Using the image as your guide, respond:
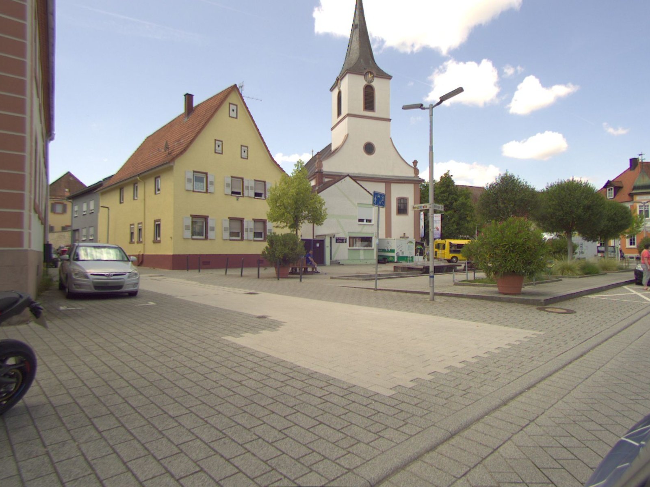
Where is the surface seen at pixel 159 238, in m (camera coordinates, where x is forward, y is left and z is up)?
(27.15, 11.33, 0.34)

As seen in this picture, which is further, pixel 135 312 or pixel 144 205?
pixel 144 205

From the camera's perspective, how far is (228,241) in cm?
2803

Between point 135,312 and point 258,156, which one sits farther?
point 258,156

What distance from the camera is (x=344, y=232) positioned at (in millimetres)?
37705

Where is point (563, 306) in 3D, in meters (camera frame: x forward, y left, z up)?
(9.84, -5.67, -1.43)

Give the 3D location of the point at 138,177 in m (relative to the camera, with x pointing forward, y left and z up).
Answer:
(29.53, 13.94, 4.74)

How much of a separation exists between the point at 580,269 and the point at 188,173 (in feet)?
74.0

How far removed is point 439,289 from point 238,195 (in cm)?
1947

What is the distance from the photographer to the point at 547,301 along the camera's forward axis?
1009 cm

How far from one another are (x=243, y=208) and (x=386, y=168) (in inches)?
1351

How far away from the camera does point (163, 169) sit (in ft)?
86.7

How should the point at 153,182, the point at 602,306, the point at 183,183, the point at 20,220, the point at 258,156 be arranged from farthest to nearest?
the point at 258,156 > the point at 153,182 > the point at 183,183 > the point at 602,306 > the point at 20,220

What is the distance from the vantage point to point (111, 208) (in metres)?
34.3

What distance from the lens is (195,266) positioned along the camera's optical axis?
26222 millimetres

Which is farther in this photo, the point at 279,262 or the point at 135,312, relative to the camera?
the point at 279,262

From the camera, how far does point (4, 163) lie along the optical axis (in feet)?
22.1

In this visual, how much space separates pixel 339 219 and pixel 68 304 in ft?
96.4

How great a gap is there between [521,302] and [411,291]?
3272 mm

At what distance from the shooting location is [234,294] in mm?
12063

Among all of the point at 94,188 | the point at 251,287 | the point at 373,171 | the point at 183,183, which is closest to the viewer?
the point at 251,287

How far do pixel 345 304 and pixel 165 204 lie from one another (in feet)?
65.0

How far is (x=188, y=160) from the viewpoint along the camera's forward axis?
2605cm
